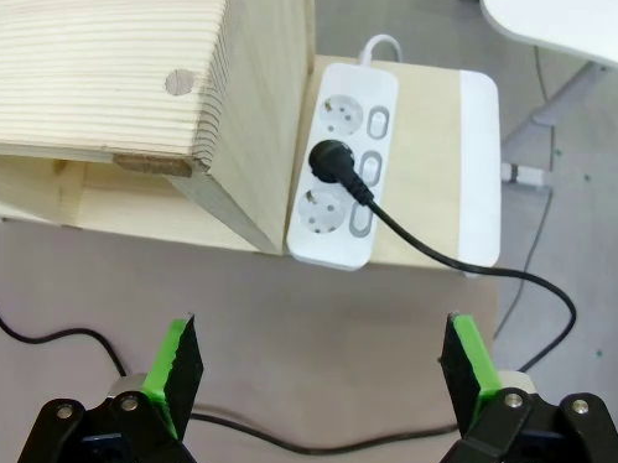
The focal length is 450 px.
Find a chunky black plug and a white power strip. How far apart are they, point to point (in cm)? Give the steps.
Chunky black plug: pixel (331, 159), depth ~ 34.6 cm
White power strip: pixel (331, 229), depth ~ 35.5 cm
Offset in the image plane ~ 5.5 cm
Depth offset = 35.5 - 34.6 = 0.9 cm
Total distance = sqrt(offset in the image plane**2 + depth offset**2) = sqrt(5.5**2 + 0.9**2) = 5.6 cm
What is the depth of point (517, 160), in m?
1.38
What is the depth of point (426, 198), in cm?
40.3
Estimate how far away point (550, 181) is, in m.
1.34
